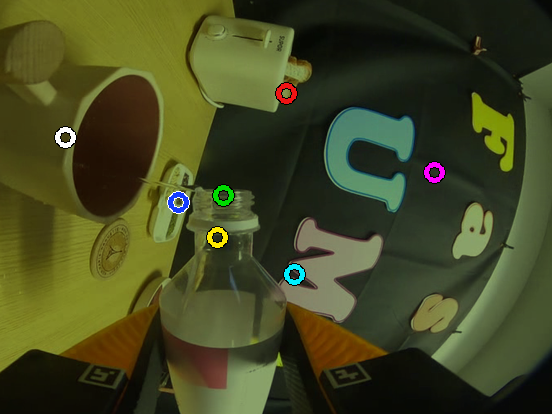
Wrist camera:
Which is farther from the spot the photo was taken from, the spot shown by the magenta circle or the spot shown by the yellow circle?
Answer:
the spot shown by the magenta circle
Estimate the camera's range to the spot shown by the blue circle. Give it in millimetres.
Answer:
462 mm
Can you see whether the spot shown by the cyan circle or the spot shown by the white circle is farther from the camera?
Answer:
the spot shown by the cyan circle
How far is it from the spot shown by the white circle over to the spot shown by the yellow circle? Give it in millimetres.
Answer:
78 mm
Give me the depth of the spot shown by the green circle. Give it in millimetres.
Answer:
115 mm
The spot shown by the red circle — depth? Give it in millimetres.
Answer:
467 mm
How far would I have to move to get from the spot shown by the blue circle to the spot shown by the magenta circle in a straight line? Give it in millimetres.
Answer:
775 mm
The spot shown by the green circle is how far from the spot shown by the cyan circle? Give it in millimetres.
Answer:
692 mm
